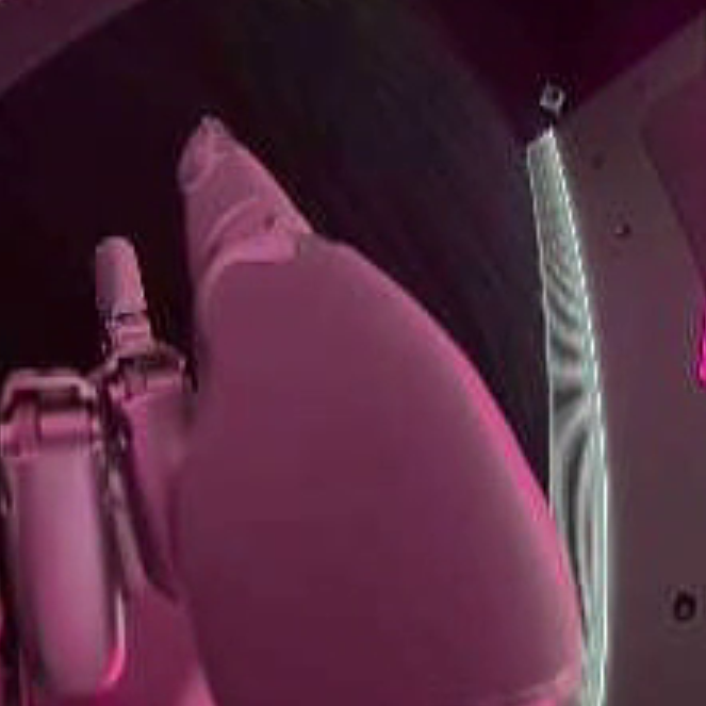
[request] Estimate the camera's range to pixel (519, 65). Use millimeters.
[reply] About 2663 millimeters
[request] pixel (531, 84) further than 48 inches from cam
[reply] Yes
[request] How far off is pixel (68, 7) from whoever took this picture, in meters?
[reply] About 0.251 meters
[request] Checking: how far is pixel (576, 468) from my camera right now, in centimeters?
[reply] About 192.2 centimeters
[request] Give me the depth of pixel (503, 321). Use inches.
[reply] About 73.4 inches
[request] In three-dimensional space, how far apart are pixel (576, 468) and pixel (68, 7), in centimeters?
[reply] About 221.0 centimeters
